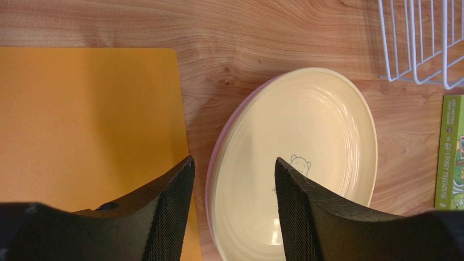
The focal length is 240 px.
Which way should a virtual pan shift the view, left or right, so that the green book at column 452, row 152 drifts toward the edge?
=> left
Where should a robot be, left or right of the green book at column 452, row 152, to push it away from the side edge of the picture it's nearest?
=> right
